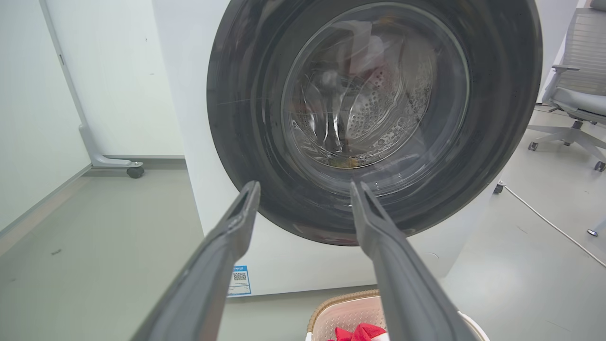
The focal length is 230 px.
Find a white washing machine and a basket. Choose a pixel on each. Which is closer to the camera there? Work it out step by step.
White washing machine: at (335, 91), depth ≈ 38.2 cm
Basket: at (350, 309), depth ≈ 47.7 cm
Comparison: 38.2 < 47.7
Closer: white washing machine
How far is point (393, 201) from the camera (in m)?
0.434
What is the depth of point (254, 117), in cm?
33.2
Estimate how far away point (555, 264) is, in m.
0.806
